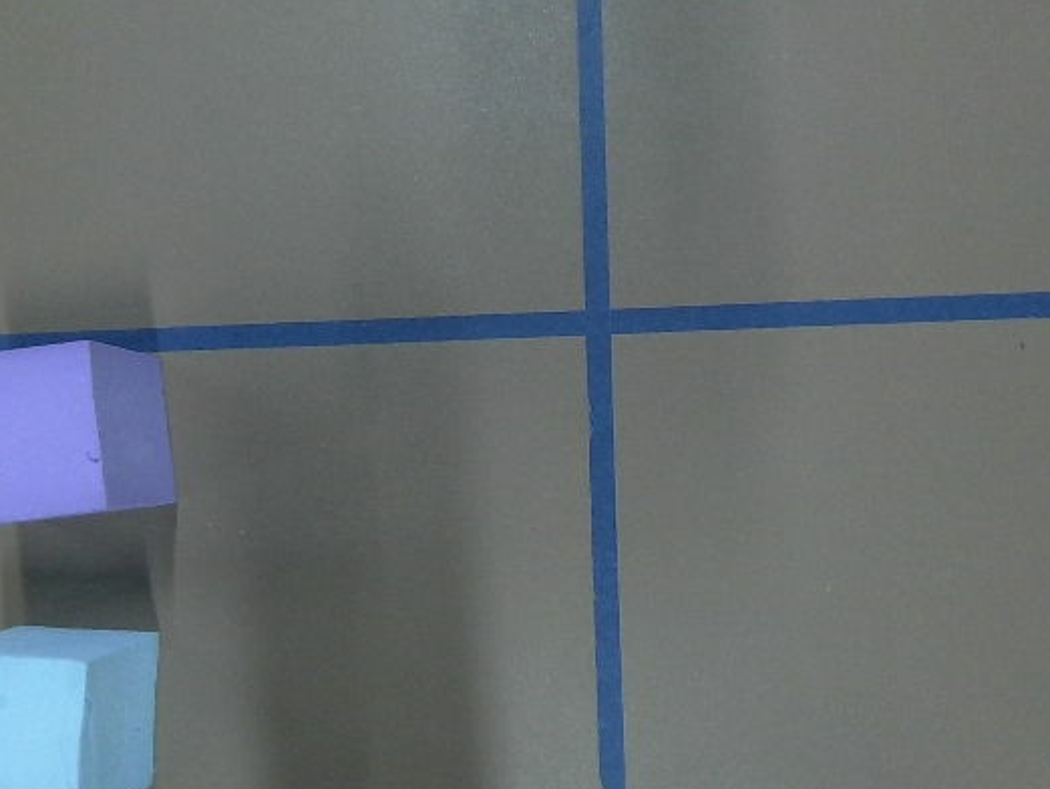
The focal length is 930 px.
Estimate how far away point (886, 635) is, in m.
0.364
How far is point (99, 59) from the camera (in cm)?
39.0
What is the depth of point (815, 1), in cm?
37.4
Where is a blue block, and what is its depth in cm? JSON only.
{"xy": [37, 713], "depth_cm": 32.0}
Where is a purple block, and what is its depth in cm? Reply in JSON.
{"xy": [45, 431], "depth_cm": 32.4}
